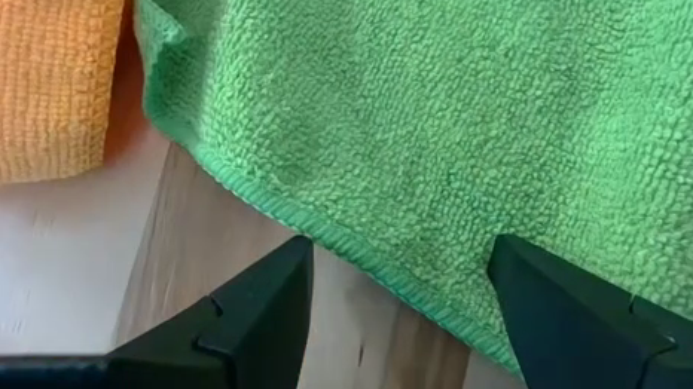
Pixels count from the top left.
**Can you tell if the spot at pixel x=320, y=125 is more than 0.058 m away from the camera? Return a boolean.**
True

